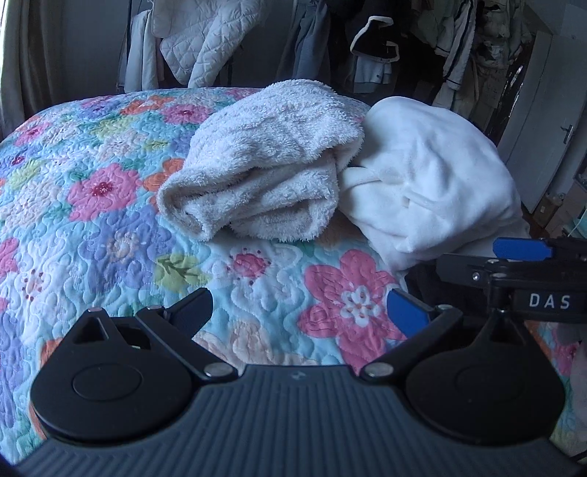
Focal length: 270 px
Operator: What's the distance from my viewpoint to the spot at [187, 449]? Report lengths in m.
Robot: Roughly 0.035 metres from the viewpoint.
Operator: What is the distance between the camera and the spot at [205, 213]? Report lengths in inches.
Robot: Maybe 13.3 inches.
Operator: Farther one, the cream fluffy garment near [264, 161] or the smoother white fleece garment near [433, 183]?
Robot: The cream fluffy garment, by depth.
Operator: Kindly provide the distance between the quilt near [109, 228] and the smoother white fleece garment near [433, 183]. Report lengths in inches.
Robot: roughly 18.2 inches
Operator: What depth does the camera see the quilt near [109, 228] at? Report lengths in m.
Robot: The depth is 0.351 metres.
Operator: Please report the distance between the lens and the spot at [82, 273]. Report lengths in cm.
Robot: I'd say 28.6 centimetres.
